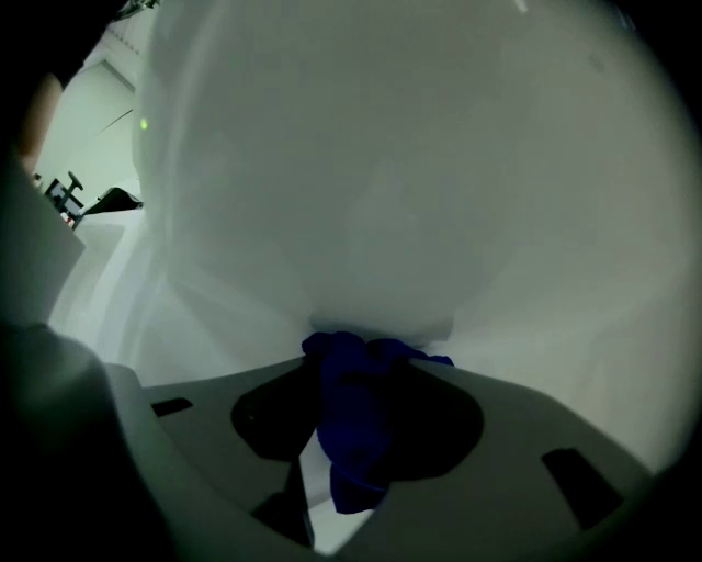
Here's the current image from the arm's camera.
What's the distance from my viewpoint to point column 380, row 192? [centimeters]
Approximately 7.0 centimeters

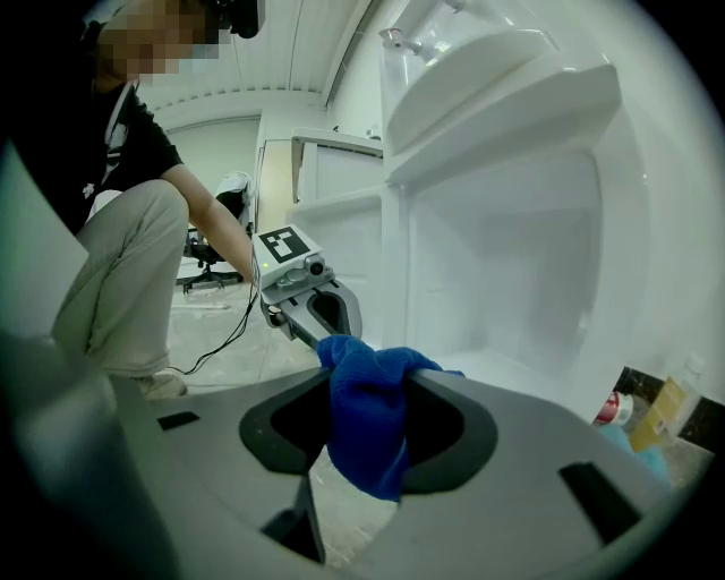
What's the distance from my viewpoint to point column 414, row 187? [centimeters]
Approximately 24.6 centimeters

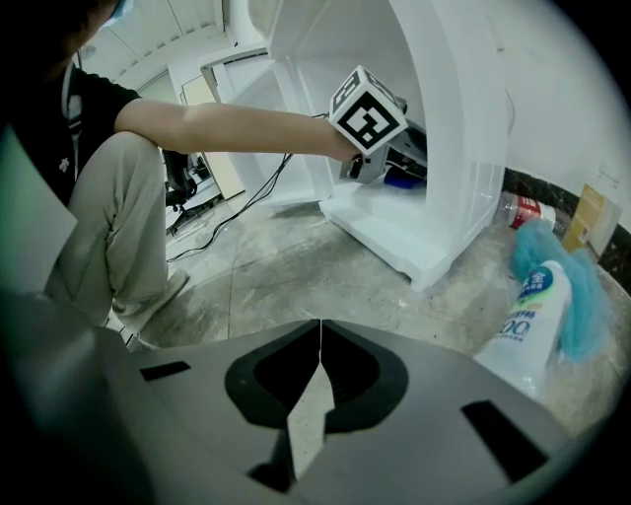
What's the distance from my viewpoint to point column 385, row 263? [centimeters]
Approximately 22.3 centimeters

